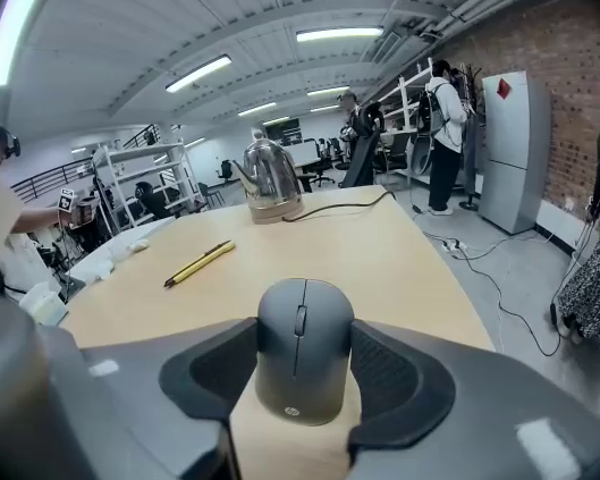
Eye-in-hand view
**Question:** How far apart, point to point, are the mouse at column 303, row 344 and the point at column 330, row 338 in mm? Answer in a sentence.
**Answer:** The distance from the mouse at column 303, row 344 to the point at column 330, row 338 is 15 millimetres.

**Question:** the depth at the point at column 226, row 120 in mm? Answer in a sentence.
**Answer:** The distance from the camera to the point at column 226, row 120 is 4419 millimetres.

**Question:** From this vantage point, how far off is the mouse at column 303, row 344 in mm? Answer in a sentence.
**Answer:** In camera coordinates, the mouse at column 303, row 344 has a depth of 83 millimetres.

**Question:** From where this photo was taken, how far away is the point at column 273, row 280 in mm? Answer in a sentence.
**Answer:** The camera sees the point at column 273, row 280 at a depth of 248 millimetres.

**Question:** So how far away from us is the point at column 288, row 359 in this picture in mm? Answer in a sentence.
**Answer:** The z-distance from the camera to the point at column 288, row 359 is 82 millimetres.

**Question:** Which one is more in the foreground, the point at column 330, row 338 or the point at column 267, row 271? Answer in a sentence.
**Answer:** Between the point at column 330, row 338 and the point at column 267, row 271, the one that comes first in depth is the point at column 330, row 338.

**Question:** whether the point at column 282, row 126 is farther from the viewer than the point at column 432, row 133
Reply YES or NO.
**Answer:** YES

